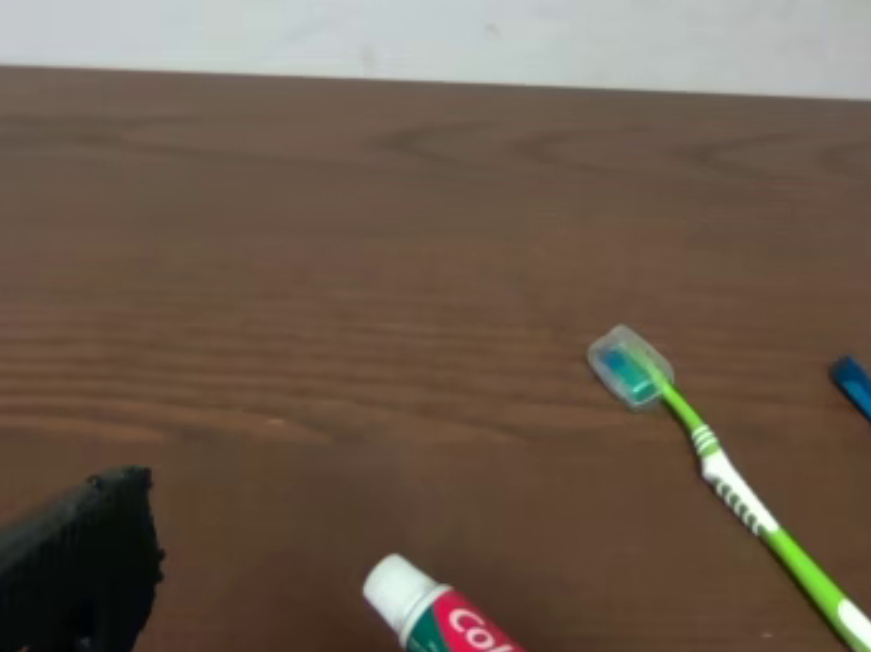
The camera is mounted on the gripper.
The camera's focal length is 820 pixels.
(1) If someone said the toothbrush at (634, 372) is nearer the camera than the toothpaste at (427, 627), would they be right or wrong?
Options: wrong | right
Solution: wrong
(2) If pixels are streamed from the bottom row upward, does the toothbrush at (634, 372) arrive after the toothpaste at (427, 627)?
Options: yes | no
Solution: yes
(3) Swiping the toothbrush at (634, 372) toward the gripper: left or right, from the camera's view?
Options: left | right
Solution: left
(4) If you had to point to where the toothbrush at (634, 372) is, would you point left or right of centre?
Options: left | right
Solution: right
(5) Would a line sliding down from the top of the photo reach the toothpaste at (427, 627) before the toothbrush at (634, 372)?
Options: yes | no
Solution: no
